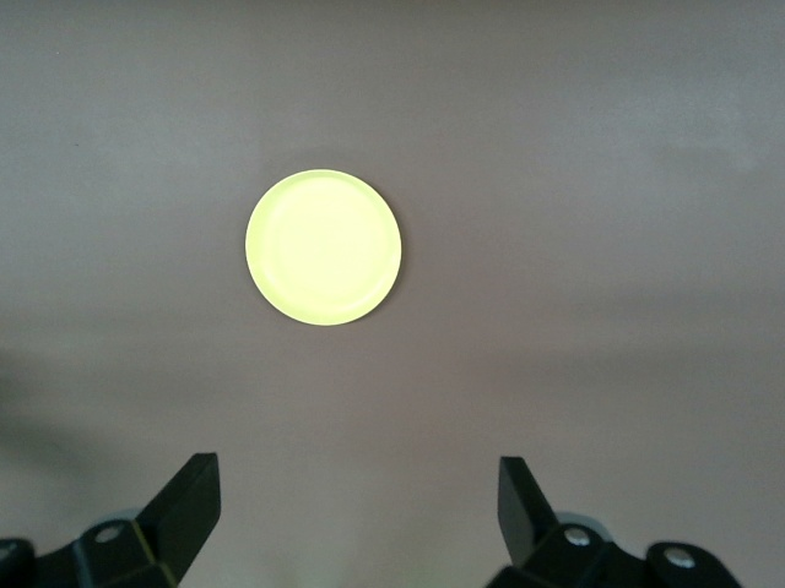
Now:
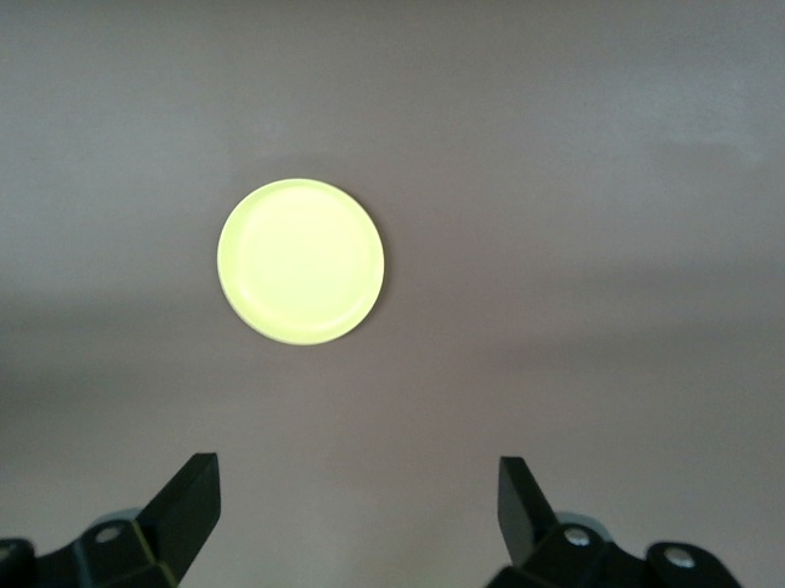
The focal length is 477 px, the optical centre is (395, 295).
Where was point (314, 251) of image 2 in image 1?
[336, 238]
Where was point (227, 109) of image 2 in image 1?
[260, 103]
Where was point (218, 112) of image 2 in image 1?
[252, 105]
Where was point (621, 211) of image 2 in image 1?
[623, 208]
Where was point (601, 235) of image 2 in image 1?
[604, 230]
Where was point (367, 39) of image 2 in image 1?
[392, 43]
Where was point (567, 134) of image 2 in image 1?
[574, 135]
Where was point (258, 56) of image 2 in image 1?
[290, 56]
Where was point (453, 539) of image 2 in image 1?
[457, 518]
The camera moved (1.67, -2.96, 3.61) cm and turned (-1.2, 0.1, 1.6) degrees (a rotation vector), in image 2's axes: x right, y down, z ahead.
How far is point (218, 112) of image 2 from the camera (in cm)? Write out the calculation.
In image 1: (252, 105)
Lens distortion: small
With the camera's turn undone = (252, 105) rotated by (1.2, -0.1, -1.6) degrees = (244, 97)
Parallax in x = 244 - 218 = 26 px
Pixels from centre = 244 - 395 = -151 px
Depth = (focal length * move right - pixels from centre * move ahead) / parallax = (477 * 1.67 - (-151) * 3.61) / 26 = (796.59 - (-545.11)) / 26 = 1341.7 / 26 = 51.6 cm
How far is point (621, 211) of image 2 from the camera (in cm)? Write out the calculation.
In image 1: (623, 208)
Lens distortion: small
With the camera's turn undone = (623, 208) rotated by (1.2, -0.1, -1.6) degrees = (620, 191)
Parallax in y = 191 - 211 = -20 px
Pixels from centre = 191 - 295 = -104 px
Depth = (focal length * move down - pixels from centre * move ahead) / parallax = (477 * (-2.96) - (-104) * 3.61) / (-20) = (-1411.92 - (-375.44)) / (-20) = -1036.48 / (-20) = 51.8 cm
